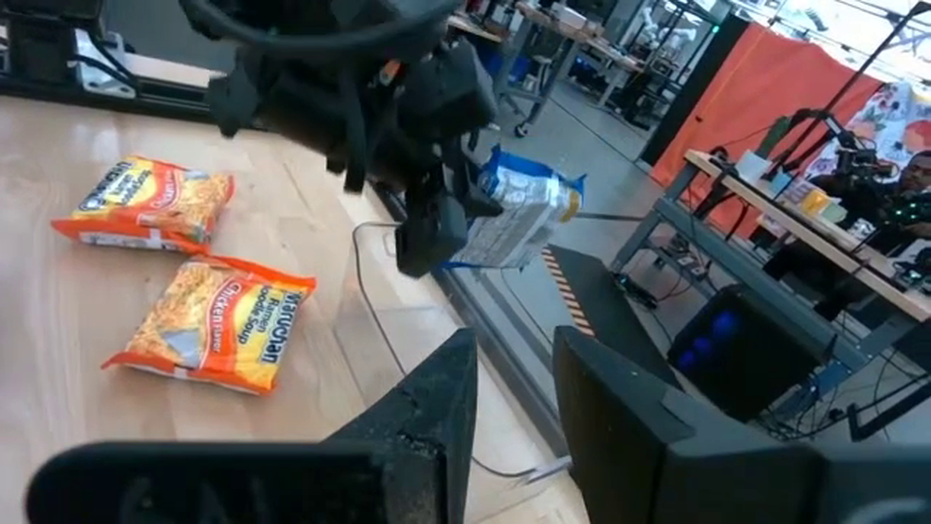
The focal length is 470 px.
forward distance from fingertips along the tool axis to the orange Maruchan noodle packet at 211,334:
216 millimetres.
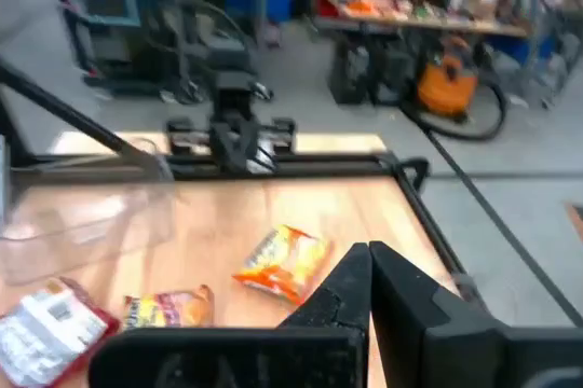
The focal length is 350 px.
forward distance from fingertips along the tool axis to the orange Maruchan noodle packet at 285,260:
368 millimetres.
